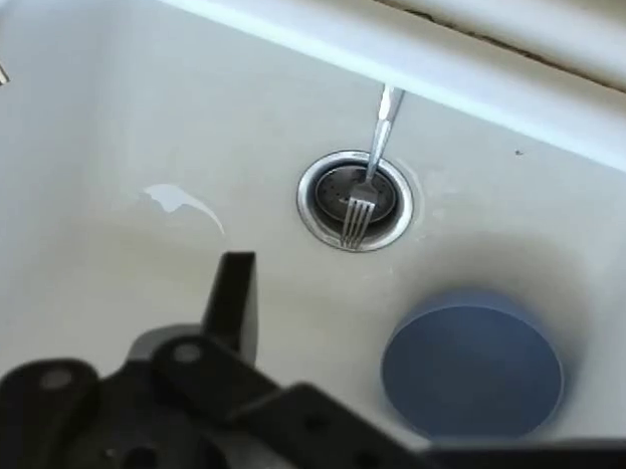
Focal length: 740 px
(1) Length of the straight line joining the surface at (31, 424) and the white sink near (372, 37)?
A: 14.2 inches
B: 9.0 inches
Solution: A
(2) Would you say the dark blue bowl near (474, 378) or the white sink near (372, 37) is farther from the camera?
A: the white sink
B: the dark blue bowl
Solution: B
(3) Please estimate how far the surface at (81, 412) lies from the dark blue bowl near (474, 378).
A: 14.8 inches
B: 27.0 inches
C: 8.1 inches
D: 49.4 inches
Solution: B
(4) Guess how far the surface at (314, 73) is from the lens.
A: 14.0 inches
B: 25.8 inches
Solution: B
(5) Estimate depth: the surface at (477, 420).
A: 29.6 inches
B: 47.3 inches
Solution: A
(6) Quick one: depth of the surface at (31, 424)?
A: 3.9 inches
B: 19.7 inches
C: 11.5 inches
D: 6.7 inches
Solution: A
